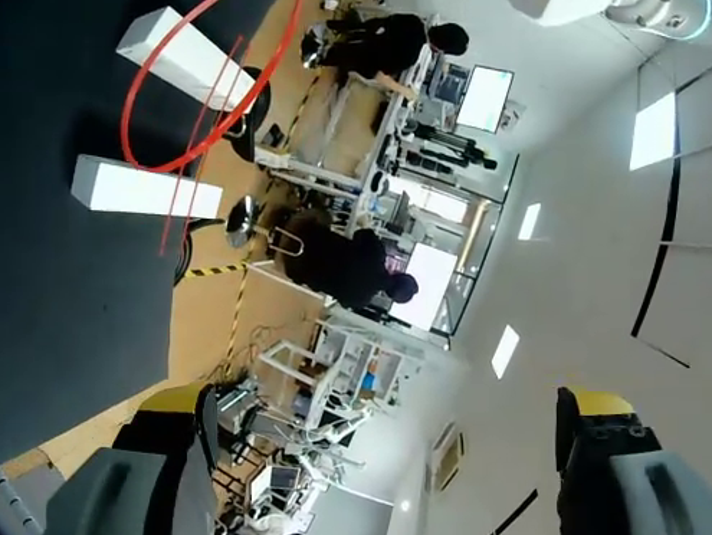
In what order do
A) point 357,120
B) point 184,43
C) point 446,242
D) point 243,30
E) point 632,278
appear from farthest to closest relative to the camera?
point 446,242
point 357,120
point 632,278
point 243,30
point 184,43

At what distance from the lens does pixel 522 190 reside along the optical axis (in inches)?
205.93

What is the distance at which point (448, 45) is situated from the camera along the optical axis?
1.38 metres

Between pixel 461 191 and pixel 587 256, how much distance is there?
3959 mm

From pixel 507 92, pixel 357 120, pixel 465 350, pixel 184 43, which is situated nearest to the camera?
pixel 184 43

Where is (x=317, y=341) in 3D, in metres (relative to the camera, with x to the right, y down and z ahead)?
(-0.661, 1.232, 4.945)

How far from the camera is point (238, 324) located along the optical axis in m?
2.45

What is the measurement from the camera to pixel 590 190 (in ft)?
7.88

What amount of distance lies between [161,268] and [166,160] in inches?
9.20

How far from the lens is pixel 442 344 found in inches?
229.60

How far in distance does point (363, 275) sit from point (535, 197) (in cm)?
409.3

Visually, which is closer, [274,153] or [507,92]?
[274,153]

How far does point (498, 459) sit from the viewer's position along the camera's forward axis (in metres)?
2.25

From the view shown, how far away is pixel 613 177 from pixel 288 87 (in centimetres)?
286.6

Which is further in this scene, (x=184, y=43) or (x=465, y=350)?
(x=465, y=350)

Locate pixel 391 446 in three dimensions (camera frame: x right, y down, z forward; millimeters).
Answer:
(578, 3272, 4821)

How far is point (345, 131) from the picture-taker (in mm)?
3059

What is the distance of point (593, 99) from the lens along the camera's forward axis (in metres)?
2.33

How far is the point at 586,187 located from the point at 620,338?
1.94m

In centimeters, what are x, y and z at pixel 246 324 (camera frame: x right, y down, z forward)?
(-99.8, 51.3, 260.2)

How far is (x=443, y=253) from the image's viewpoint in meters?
2.23

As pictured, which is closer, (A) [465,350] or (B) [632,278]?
(B) [632,278]

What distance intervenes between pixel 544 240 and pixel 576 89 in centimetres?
202.8
